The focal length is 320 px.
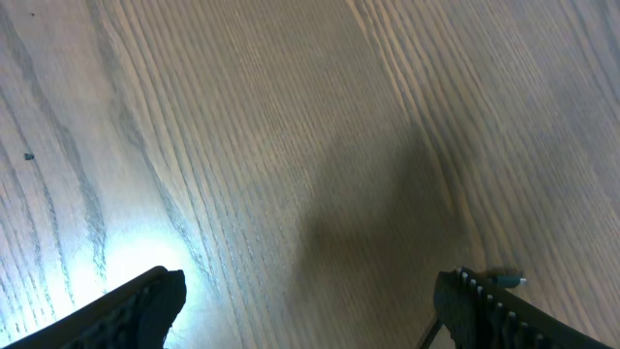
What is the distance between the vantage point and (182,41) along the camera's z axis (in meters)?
0.240

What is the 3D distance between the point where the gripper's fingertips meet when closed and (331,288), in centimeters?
14.0

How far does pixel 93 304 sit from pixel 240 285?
0.156 metres

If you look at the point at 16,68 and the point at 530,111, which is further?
the point at 530,111

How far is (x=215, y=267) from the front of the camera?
217mm

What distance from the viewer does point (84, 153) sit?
0.217m

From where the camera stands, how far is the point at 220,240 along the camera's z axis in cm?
22.0

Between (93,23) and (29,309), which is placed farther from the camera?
(93,23)

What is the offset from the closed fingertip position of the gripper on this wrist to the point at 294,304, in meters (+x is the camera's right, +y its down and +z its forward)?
(-0.011, 0.057, 0.125)

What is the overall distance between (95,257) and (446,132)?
0.276 meters

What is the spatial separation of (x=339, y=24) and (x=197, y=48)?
0.117m

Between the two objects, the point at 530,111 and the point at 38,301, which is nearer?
the point at 38,301

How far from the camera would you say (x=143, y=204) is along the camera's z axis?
217 mm

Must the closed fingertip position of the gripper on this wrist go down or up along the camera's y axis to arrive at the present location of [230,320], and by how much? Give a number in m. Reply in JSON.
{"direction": "down", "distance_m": 0.065}

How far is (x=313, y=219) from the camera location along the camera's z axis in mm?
232

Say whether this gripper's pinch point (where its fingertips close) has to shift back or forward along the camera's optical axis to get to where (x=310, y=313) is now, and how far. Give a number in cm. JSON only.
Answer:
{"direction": "forward", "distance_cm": 12.6}

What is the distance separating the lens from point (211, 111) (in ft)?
0.769

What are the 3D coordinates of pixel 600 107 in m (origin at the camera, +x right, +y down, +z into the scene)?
(0.265, -0.063, 0.287)

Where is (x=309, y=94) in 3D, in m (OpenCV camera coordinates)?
(-0.002, -0.063, 0.248)

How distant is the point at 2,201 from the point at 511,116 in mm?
388

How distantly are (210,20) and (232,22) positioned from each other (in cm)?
1.7

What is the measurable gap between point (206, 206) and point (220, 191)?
0.014 metres

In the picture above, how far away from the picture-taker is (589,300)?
253 mm

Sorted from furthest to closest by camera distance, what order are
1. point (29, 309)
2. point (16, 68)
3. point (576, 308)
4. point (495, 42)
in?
point (495, 42) → point (576, 308) → point (16, 68) → point (29, 309)

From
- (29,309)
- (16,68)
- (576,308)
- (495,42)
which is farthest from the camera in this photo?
(495,42)

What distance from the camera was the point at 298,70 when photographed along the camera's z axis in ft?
0.819

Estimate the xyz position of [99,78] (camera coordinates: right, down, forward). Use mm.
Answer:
(-155, -71, 226)
